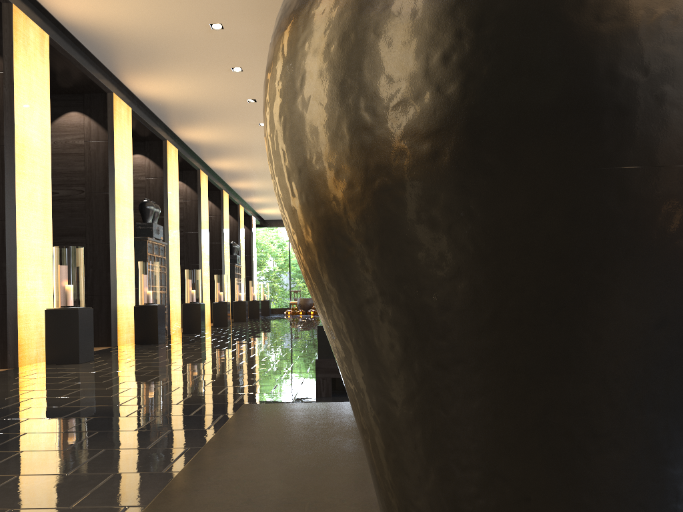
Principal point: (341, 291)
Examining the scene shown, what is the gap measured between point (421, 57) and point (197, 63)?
32.2 ft

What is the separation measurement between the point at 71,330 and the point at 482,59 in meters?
7.48

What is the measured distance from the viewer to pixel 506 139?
0.21m

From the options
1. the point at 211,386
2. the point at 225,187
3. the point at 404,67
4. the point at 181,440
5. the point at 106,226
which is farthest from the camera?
the point at 225,187

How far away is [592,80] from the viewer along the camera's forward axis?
0.20 m

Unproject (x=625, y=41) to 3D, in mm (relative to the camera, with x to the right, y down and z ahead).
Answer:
(94, -83, 195)

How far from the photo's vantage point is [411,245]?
0.78 feet

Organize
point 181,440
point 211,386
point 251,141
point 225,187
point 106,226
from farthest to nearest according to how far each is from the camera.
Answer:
point 225,187, point 251,141, point 106,226, point 211,386, point 181,440

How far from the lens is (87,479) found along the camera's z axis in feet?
7.90

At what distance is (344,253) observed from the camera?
0.27m

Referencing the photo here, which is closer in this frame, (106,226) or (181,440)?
(181,440)

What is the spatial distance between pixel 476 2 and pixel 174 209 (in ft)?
44.4

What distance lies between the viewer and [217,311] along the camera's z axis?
15.7 metres

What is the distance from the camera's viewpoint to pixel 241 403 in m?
4.06

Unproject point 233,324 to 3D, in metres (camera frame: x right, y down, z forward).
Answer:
(-3.14, 0.97, 17.09)

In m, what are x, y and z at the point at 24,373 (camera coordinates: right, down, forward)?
(-3.30, 0.85, 6.14)

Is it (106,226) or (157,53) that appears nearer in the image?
(157,53)

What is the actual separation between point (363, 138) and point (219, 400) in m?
4.16

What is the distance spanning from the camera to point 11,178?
6.70 m

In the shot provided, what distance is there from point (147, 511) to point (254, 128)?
12.8 meters

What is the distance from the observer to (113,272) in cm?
961

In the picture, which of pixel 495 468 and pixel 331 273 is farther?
pixel 331 273

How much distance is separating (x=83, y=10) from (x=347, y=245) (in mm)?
8586
